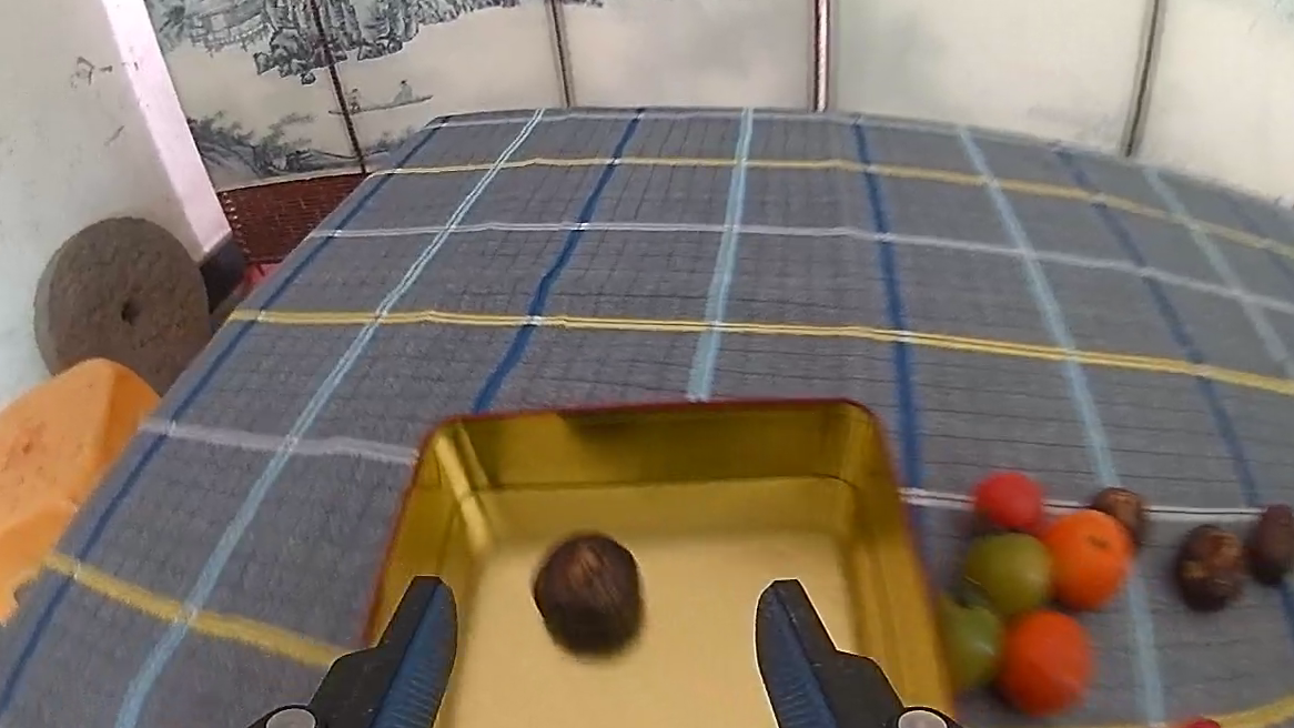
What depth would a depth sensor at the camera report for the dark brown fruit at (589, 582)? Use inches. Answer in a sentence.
It's roughly 9 in from the lens.
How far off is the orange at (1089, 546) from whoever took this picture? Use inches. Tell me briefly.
About 8 in.
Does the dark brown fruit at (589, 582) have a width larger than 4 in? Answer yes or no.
No
